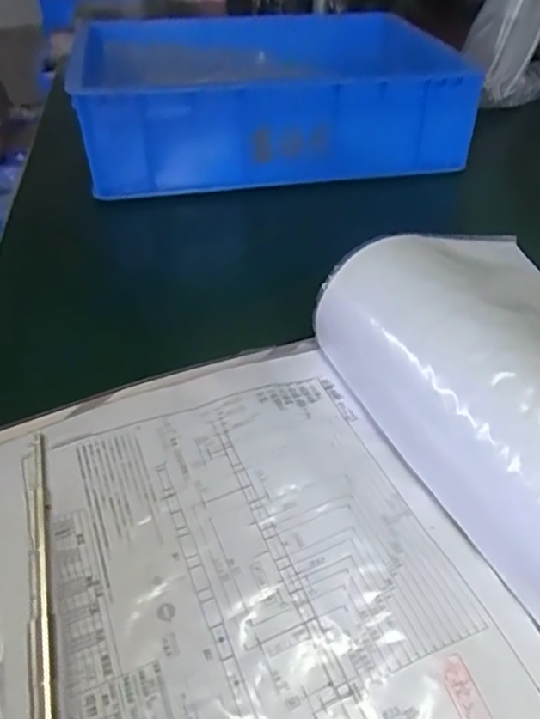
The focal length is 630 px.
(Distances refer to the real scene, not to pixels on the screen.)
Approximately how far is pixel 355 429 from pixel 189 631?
0.149 metres

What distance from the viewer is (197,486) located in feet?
1.104

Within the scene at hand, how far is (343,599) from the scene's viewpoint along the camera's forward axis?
0.285 m

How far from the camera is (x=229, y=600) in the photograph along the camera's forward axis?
29.0cm

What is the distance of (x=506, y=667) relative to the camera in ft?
0.850

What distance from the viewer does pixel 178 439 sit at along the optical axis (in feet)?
1.184

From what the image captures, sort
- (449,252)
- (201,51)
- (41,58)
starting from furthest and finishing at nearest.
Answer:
1. (41,58)
2. (201,51)
3. (449,252)

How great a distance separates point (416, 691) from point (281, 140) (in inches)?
20.35

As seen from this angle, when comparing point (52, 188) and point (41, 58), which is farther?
point (41, 58)

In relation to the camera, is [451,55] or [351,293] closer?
[351,293]

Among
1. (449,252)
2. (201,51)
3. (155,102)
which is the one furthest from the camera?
(201,51)

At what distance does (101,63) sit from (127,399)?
490 millimetres

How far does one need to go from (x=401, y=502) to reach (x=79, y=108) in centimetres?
44.1

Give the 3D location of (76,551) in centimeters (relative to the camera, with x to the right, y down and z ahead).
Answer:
(-9.2, 9.1, 30.9)

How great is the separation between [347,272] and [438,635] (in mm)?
211

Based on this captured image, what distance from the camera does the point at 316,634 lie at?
10.82 inches

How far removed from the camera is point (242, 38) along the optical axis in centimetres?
76.9

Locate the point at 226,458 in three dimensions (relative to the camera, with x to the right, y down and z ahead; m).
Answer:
(-0.024, 0.054, 0.351)

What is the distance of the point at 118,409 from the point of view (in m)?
0.378

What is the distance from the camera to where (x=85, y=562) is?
0.306m

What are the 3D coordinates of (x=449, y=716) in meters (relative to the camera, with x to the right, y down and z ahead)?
(0.070, 0.140, 0.246)

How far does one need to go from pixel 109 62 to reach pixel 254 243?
0.277m
